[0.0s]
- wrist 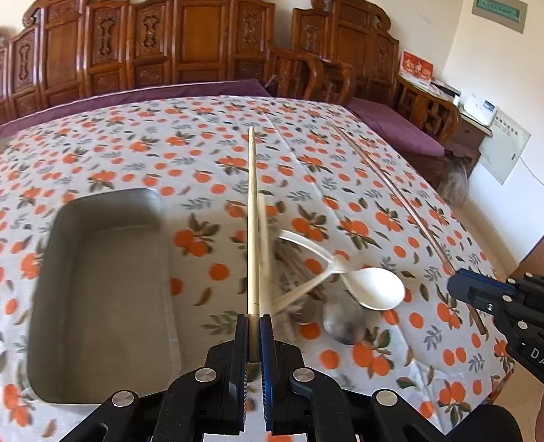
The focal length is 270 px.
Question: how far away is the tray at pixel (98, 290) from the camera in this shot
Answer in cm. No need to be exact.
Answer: 22 cm

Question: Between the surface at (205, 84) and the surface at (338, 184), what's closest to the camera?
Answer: The surface at (338, 184)

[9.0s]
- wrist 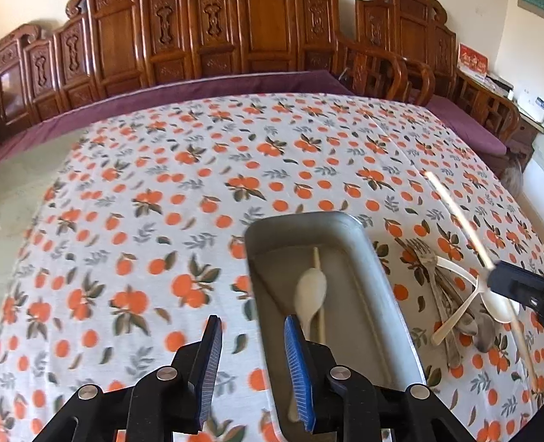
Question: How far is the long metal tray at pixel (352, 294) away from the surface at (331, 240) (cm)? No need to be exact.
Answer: 7 cm

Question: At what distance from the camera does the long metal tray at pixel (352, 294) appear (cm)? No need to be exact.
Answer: 27 cm

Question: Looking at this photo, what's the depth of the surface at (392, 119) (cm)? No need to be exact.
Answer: 59 cm

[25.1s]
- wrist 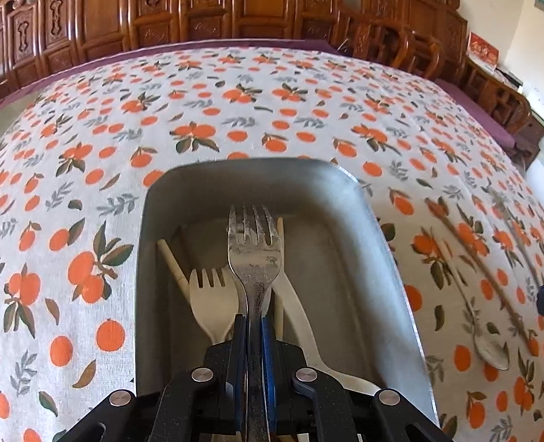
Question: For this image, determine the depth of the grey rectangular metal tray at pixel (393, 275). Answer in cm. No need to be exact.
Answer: 12 cm

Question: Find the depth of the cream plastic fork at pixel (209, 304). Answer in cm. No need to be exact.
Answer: 12 cm

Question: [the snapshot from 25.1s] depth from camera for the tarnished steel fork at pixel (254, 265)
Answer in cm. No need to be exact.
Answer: 13 cm

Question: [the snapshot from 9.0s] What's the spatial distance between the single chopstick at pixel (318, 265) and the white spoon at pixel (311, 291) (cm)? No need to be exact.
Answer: 5 cm

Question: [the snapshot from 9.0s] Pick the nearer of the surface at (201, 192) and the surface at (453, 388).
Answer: The surface at (453, 388)

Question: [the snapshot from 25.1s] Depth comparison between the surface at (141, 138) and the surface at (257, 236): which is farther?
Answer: The surface at (141, 138)

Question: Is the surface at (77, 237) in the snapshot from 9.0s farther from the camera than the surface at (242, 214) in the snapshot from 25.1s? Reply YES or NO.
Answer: YES

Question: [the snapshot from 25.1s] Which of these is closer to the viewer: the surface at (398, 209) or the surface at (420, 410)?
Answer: The surface at (420, 410)

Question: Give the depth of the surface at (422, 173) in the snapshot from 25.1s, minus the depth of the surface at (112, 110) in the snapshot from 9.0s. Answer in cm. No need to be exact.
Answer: -62 cm

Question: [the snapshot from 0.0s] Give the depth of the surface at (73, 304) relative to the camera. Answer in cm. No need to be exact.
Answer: 20 cm

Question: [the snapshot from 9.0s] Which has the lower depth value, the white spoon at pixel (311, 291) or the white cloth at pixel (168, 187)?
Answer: The white spoon

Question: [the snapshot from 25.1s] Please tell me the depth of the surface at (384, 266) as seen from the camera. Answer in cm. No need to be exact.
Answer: 13 cm

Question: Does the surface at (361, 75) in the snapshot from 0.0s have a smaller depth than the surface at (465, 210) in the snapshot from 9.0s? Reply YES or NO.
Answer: NO

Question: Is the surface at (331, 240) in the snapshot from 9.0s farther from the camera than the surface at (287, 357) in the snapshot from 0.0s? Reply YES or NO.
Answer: YES

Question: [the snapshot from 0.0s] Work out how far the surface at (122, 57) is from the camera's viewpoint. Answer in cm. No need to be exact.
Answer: 95 cm

